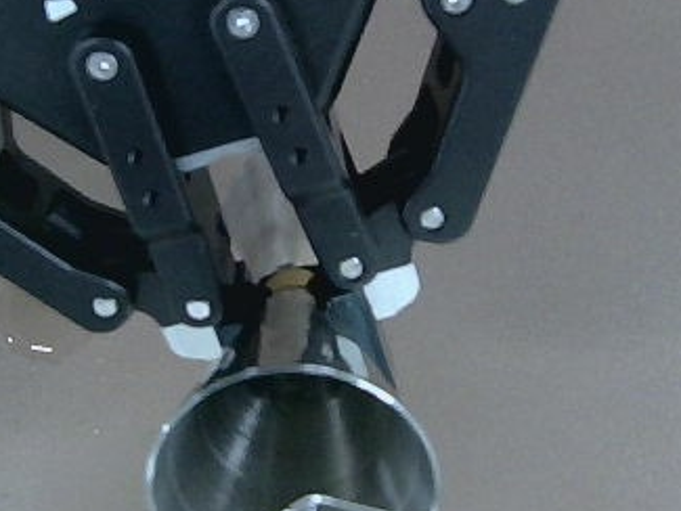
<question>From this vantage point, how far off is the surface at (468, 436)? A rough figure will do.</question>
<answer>33 centimetres</answer>
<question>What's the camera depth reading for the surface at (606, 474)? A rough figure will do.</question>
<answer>33 centimetres</answer>
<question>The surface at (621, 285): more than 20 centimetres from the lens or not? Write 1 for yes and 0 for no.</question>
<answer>1</answer>
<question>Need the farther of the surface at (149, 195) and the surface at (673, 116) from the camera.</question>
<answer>the surface at (673, 116)</answer>
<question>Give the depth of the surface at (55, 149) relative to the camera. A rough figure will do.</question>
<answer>32 centimetres</answer>
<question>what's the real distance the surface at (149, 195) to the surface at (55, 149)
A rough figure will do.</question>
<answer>18 centimetres</answer>
